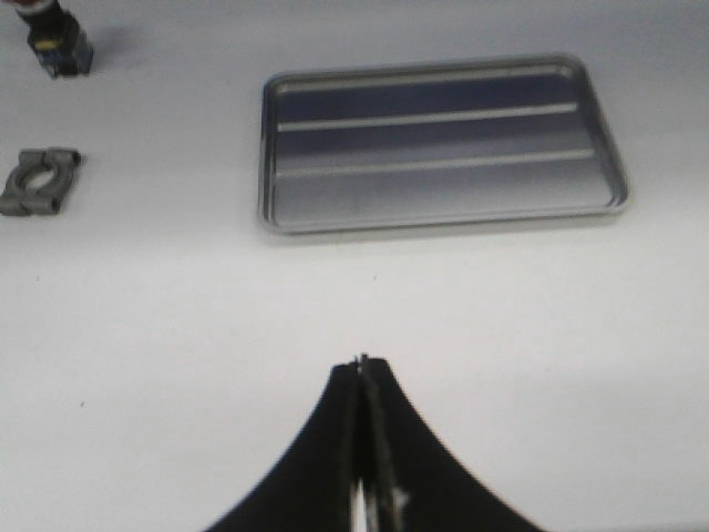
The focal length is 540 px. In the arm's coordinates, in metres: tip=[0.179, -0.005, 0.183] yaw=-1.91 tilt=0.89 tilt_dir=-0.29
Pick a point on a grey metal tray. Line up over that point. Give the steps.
Grey metal tray: at (503, 139)
Going straight down, the gripper lands at: (392, 502)
Offset right in the picture ≈ 0.088 m
Offset up in the picture ≈ 0.227 m
Picture right, in the arm's axes = (cos(yaw), sin(yaw)) = (cos(-1.91), sin(-1.91)) = (-0.333, -0.943)
Picture up, in the arm's axes = (-sin(yaw), cos(yaw)) = (0.943, -0.333)
Move = offset right × picture right + offset up × picture up = 0.088 × (-0.333, -0.943) + 0.227 × (0.943, -0.333) = (0.185, -0.159) m
Target = tip + move = (0.179, -0.005) + (0.185, -0.159) = (0.364, -0.164) m
Distance to move = √(0.185² + (-0.159)²) = 0.244 m
Already lined up (within 0.02 m)? 0.244 ≥ 0.02, so no
